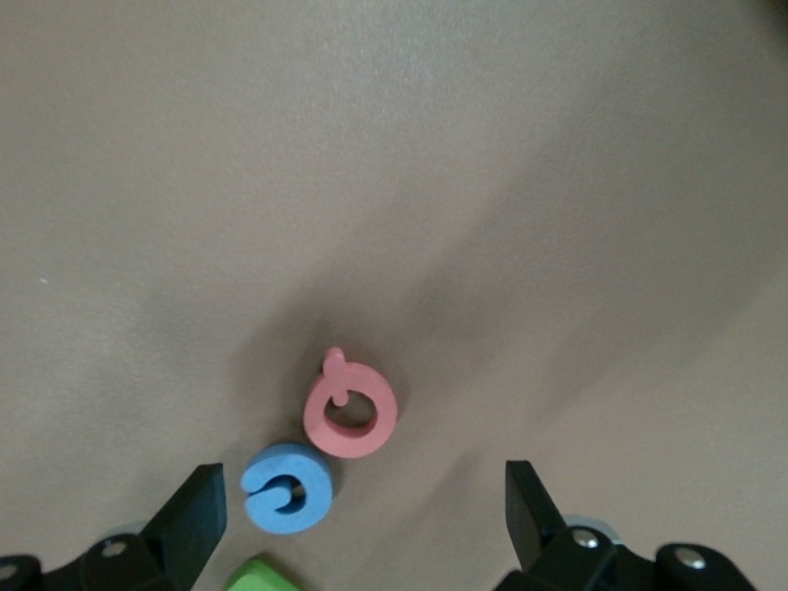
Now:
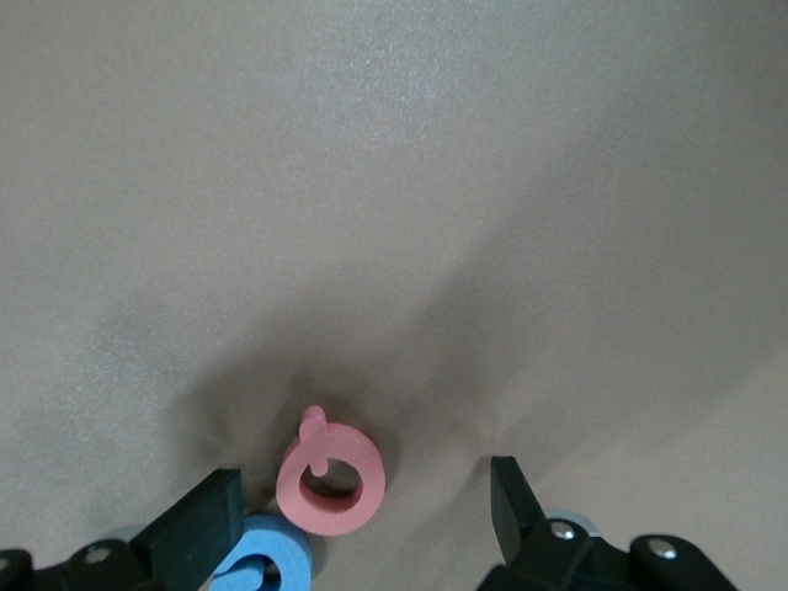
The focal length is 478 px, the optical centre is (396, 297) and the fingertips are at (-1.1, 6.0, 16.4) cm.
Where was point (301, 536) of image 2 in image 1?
[323, 458]
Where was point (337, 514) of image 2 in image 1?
[356, 438]
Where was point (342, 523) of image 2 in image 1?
[360, 447]
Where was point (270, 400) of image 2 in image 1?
[296, 344]
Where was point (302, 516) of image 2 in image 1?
[325, 440]
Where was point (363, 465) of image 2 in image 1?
[377, 397]
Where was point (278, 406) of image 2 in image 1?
[304, 348]
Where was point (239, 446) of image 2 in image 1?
[271, 386]
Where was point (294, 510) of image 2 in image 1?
[319, 435]
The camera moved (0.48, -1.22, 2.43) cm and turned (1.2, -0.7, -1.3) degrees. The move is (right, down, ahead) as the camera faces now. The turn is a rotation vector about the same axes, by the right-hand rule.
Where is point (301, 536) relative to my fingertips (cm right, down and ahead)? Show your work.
Match in image 1: (323, 458)
Lens distortion: small
Corrected for the turn = (323, 458) rotated by (-1.2, 0.7, 1.3) degrees = (325, 467)
Disparity in y = 467 − 536 = -69 px
Pixels from centre = 467 − 297 = 170 px
Depth = (focal length × move down − pixels from centre × move ahead) / disparity = (478 × (-1.22) − 170 × 2.43) / (-69) = (-583.16 − 413.1) / (-69) = -996.26 / (-69) = 14.4 cm
Right of the camera = (x − centre x) × depth / focal length = (301 − 396) × 14.4 / 478 = -2.9 cm
Down from the camera = (y − centre y) × depth / focal length = (536 − 297) × 14.4 / 478 = 7.2 cm
Offset = (right, down, depth) − fingertips = (-2.9, 7.2, 14.4) − (-1.1, 6.0, 16.4) = (-1.8, 1.2, -2.0) cm
Would closing now pinch that exact spot? maybe
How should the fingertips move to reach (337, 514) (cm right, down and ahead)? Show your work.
Match in image 1: (356, 438)
Lens distortion: small
Corrected for the turn = (356, 438) rotated by (-1.2, 0.7, 1.3) degrees = (358, 448)
Disparity in y = 448 − 514 = -66 px
Pixels from centre = 448 − 297 = 151 px
Depth = (focal length × move down − pixels from centre × move ahead) / disparity = (478 × (-1.22) − 151 × 2.43) / (-66) = (-583.16 − 366.93) / (-66) = -950.09 / (-66) = 14.4 cm
Right of the camera = (x − centre x) × depth / focal length = (337 − 396) × 14.4 / 478 = -1.8 cm
Down from the camera = (y − centre y) × depth / focal length = (514 − 297) × 14.4 / 478 = 6.5 cm
Offset = (right, down, depth) − fingertips = (-1.8, 6.5, 14.4) − (-1.1, 6.0, 16.4) = (-0.7, 0.5, -2.0) cm
Would closing now pinch that exact spot? yes
